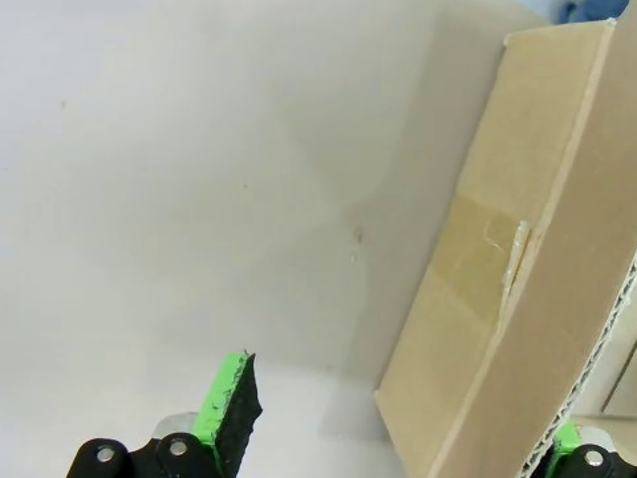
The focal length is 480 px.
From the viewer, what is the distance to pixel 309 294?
29.2 cm

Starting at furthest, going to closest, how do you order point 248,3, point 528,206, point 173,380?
point 173,380 → point 248,3 → point 528,206

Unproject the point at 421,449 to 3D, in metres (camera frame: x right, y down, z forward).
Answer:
(0.052, 0.110, 0.232)

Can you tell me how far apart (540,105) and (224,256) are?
190mm

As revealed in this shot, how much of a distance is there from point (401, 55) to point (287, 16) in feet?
0.224

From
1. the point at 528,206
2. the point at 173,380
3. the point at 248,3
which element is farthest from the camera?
the point at 173,380

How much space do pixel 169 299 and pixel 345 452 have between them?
170mm

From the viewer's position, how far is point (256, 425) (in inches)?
12.38

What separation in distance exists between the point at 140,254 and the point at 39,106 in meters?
0.107

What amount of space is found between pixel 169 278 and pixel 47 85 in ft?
0.445

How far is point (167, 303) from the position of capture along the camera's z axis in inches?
11.10

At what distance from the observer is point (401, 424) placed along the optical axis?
266mm

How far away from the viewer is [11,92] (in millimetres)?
234

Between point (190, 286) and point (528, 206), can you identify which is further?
point (190, 286)

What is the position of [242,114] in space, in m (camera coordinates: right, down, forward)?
(-0.043, -0.068, 0.258)

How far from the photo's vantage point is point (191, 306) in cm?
28.4

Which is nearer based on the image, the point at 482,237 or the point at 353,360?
the point at 482,237

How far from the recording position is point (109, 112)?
0.812ft

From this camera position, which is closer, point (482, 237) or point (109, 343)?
point (482, 237)

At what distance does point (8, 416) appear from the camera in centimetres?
28.7

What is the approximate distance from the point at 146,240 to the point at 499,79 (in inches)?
8.94

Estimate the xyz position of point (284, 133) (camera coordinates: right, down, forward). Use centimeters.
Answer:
(-1.9, -5.9, 26.4)

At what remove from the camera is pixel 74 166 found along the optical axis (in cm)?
25.3
